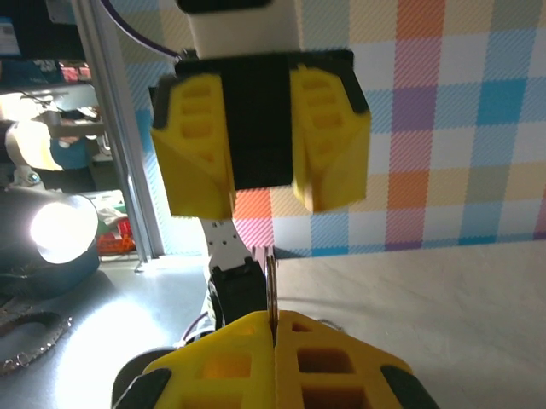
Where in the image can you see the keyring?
(271, 281)

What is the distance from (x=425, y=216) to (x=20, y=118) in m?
1.046

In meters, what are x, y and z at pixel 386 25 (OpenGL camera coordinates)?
(0.217, 0.333, -0.613)

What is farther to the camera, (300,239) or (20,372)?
(300,239)

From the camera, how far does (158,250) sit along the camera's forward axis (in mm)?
802

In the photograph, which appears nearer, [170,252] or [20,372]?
[20,372]

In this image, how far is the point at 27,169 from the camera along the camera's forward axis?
1.018 metres

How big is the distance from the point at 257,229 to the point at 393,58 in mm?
452

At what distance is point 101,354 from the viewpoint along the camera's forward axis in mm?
523

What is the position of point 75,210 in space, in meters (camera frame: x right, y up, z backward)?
(-0.355, -0.009, -0.611)

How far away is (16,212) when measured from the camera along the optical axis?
1.865 feet

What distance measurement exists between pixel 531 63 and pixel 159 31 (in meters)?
0.713

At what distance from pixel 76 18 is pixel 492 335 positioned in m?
0.874

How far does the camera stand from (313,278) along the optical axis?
0.668 meters

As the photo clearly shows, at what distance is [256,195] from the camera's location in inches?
29.34

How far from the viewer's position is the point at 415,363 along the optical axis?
0.461 meters

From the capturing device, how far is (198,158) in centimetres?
10.3

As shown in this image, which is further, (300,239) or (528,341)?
(300,239)
